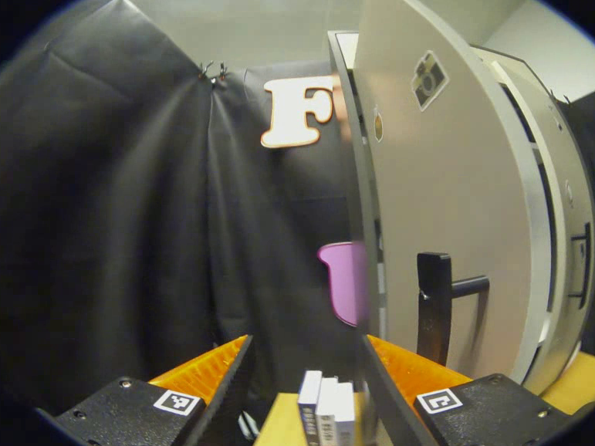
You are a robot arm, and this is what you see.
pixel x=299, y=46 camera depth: 74 cm
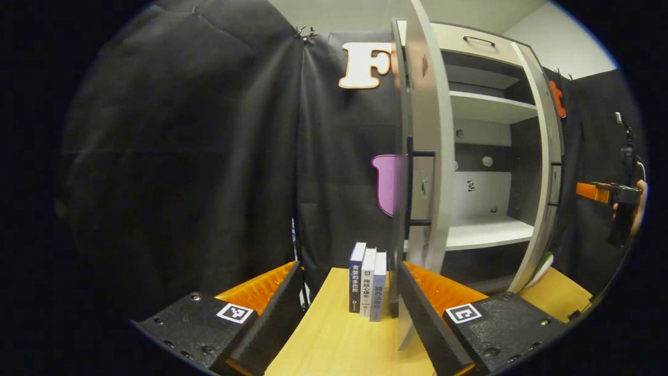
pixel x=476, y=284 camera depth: 44 cm
